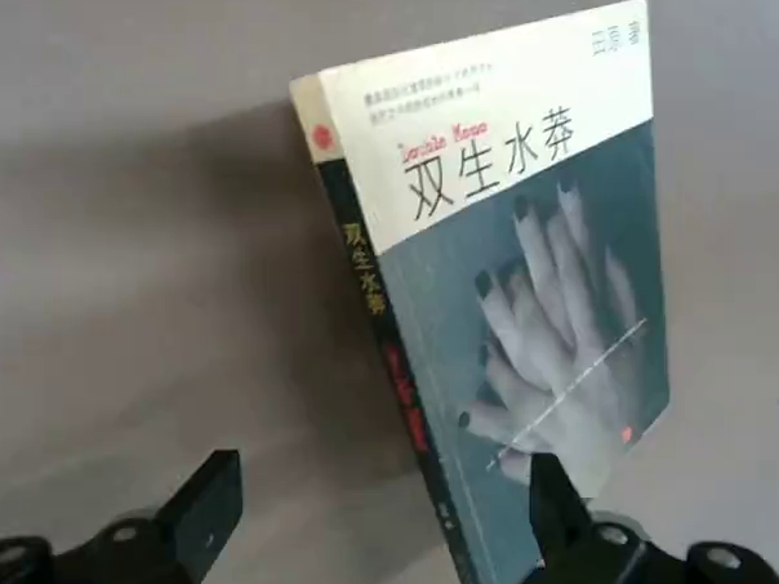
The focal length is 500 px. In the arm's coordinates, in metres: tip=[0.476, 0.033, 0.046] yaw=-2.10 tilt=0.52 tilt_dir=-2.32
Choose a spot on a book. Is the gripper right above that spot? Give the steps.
Book: pixel (483, 161)
Spot straight below the gripper: (334, 401)
Offset right in the image ~ 0.043 m
Offset up in the image ~ 0.090 m
Image right, in the arm's axes = (cos(yaw), sin(yaw)) = (cos(-2.10), sin(-2.10)) = (-0.505, -0.863)
Image up, in the arm's axes = (-sin(yaw), cos(yaw)) = (0.863, -0.505)
Move = offset right * image right + offset up * image up = 0.043 * (-0.505, -0.863) + 0.090 * (0.863, -0.505) = (0.056, -0.083) m
Target = tip + move = (0.476, 0.033) + (0.056, -0.083) = (0.532, -0.050) m
Distance to move = sqrt(0.056**2 + (-0.083)**2) = 0.100 m
Lined up (within 0.02 m)? 0.100 >= 0.02, so no
